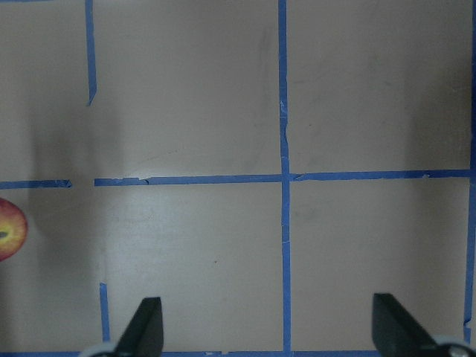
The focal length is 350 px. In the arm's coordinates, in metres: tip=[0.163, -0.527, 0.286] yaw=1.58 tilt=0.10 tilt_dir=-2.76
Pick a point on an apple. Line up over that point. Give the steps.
Apple: at (13, 226)
Where the gripper would land: (257, 217)
Offset right in the image ≈ -0.286 m
Offset up in the image ≈ 0.004 m
Image right, in the arm's axes = (cos(yaw), sin(yaw)) = (cos(1.58), sin(1.58)) = (-0.009, 1.000)
Image up, in the arm's axes = (-sin(yaw), cos(yaw)) = (-1.000, -0.009)
Move = offset right × image right + offset up × image up = -0.286 × (-0.009, 1.000) + 0.004 × (-1.000, -0.009) = (-0.001, -0.286) m
Goal = tip + move = (0.163, -0.527) + (-0.001, -0.286) = (0.162, -0.813) m
Distance to move = √((-0.001)² + (-0.286)²) = 0.286 m
Lined up to begin with (within 0.02 m)? 0.286 ≥ 0.02, so no
